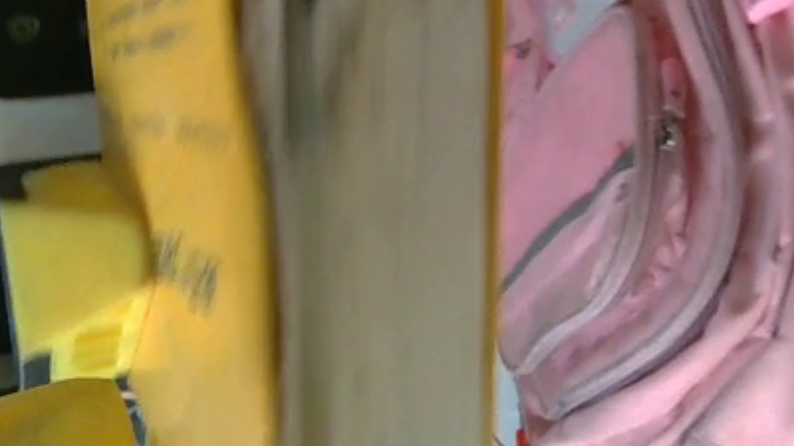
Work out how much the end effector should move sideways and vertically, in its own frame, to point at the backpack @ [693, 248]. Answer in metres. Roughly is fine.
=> right by 0.08 m and down by 0.11 m
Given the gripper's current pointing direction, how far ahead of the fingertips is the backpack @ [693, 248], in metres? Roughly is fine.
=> 0.19 m
